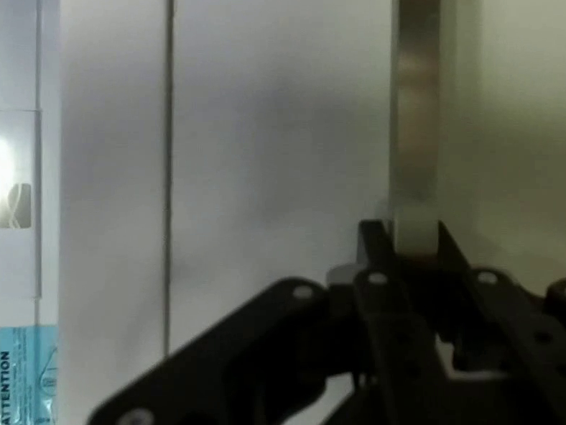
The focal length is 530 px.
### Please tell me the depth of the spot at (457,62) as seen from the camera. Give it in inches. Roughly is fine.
7 inches.

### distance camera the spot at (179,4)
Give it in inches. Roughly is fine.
7 inches.

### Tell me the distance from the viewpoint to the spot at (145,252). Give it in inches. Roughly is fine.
7 inches.

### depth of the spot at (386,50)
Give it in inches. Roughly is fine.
7 inches.

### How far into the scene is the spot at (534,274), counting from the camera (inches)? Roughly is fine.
7 inches.

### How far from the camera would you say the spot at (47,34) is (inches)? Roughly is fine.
14 inches.

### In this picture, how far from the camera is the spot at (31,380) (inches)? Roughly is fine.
14 inches.

